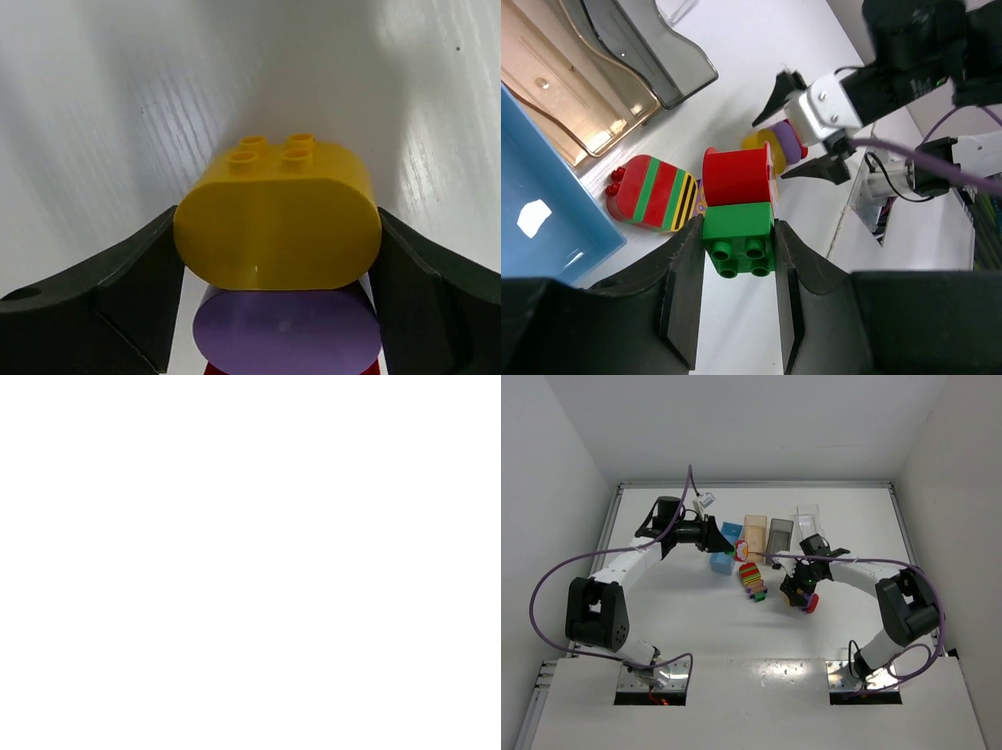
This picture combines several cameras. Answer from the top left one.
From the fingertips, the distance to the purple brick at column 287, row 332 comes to 0.040 m.
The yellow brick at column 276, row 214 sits 0.036 m from the gripper's fingertips.
